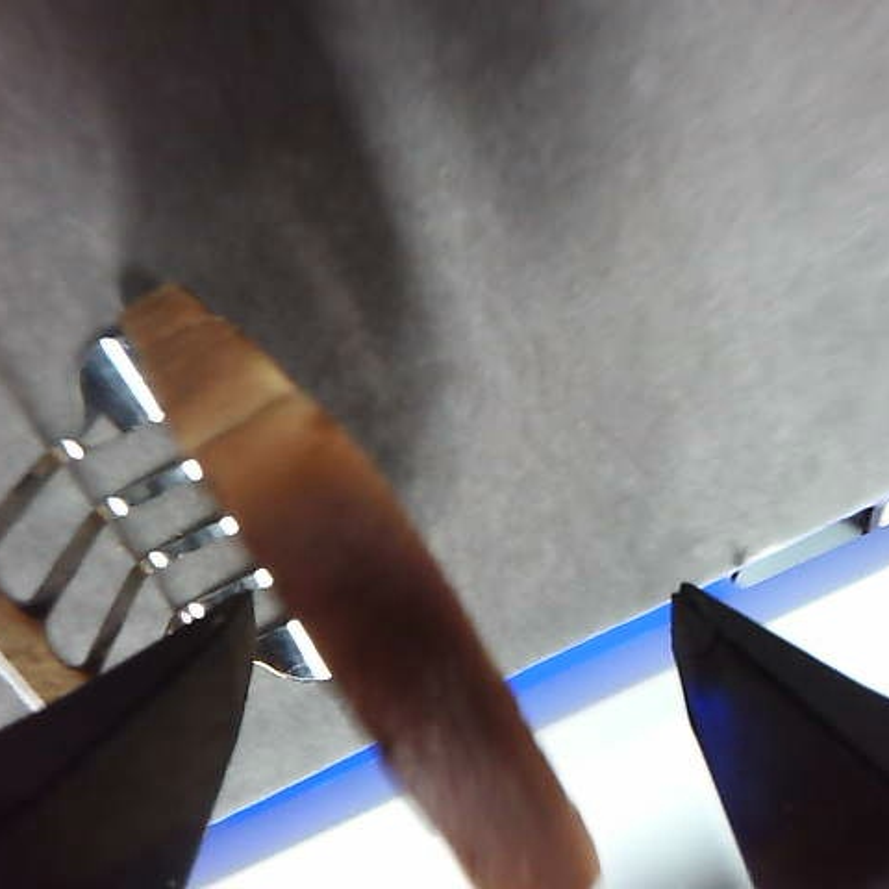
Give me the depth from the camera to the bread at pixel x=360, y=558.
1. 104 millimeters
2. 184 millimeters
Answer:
1. 104 millimeters
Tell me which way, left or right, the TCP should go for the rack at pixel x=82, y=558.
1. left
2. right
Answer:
1. left
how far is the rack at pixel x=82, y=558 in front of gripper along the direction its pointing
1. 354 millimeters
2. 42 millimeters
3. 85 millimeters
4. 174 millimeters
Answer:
3. 85 millimeters
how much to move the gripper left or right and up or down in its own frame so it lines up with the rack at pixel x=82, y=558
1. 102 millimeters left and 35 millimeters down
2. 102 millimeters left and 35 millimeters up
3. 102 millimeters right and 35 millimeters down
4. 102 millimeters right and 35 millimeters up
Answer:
1. 102 millimeters left and 35 millimeters down
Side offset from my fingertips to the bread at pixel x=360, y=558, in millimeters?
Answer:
13 millimeters left.
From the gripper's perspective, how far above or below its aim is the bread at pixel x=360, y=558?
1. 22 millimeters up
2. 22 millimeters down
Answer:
1. 22 millimeters up
